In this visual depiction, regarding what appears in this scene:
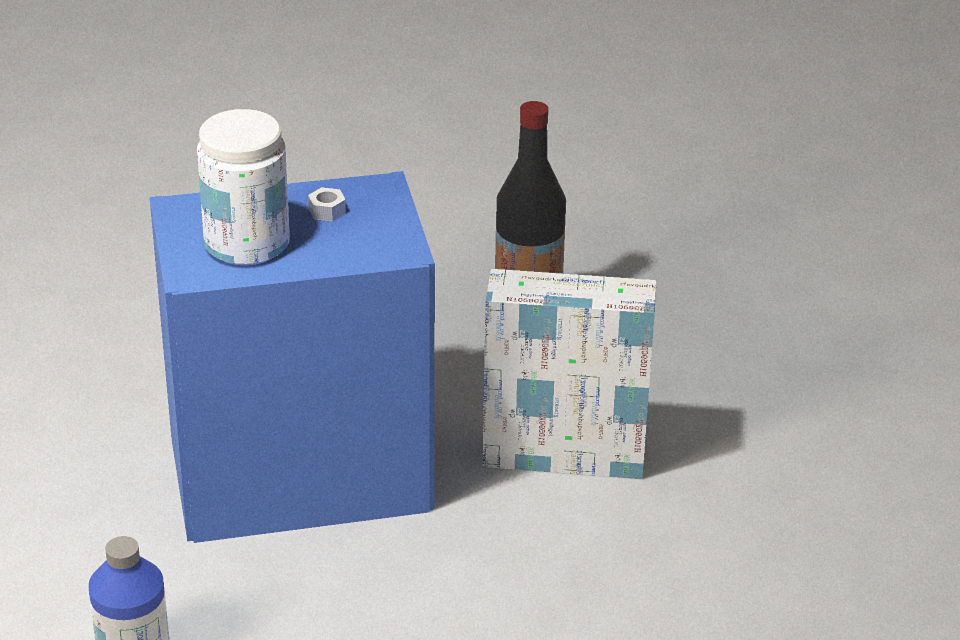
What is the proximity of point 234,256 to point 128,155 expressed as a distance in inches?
31.09

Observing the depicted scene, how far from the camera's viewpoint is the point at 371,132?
2839 millimetres

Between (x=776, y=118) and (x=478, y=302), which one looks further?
(x=776, y=118)

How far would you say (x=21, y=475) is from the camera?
2.277 m

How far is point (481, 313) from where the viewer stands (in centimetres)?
251.9

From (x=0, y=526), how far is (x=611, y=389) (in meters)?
0.635

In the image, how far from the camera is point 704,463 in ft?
7.569

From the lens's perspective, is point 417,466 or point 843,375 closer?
point 417,466

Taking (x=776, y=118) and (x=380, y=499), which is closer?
(x=380, y=499)

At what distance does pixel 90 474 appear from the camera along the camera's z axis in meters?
2.280

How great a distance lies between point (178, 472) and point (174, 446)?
41 mm

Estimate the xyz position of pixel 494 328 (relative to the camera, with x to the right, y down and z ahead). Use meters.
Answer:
(0.015, 0.009, 2.188)

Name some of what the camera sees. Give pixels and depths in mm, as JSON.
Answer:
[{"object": "nut", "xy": [327, 204], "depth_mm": 2110}, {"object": "box", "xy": [567, 372], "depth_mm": 2212}]

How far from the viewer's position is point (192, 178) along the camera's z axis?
9.003ft

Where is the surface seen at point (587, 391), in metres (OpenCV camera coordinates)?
(0.109, 0.073, 2.223)

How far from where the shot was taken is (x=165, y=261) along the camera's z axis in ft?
6.750

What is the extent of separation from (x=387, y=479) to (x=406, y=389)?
0.114 m

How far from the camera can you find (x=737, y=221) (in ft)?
8.797
